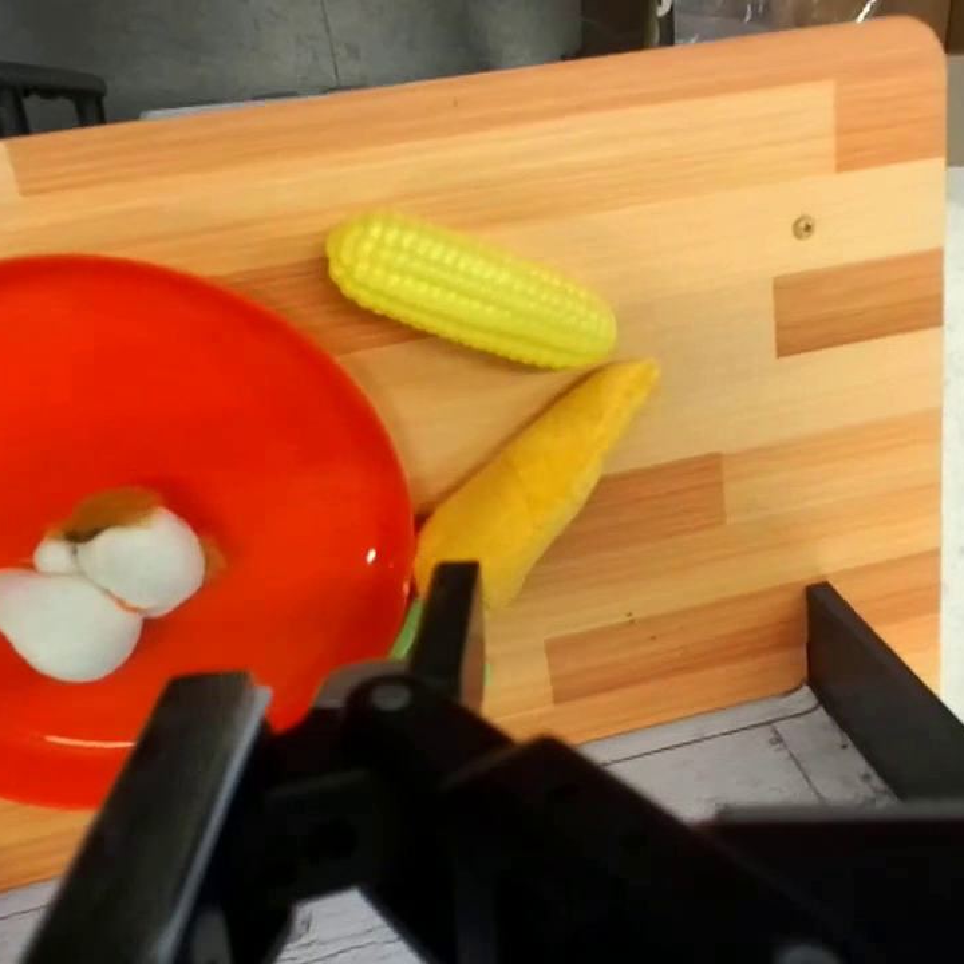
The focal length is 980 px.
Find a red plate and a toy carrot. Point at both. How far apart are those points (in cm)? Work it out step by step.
Red plate: at (66, 376), depth ~ 29.6 cm
Toy carrot: at (541, 484), depth ~ 31.3 cm
Difference across the image ~ 14.6 cm
Depth difference = 31.3 - 29.6 = 1.7 cm
Total distance = sqrt(difference across the image**2 + depth difference**2) = sqrt(14.6**2 + 1.7**2) = 14.7 cm
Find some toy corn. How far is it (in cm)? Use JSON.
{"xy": [473, 293], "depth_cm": 28.5}
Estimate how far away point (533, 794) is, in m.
0.090
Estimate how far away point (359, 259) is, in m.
0.277
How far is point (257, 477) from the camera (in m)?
0.318
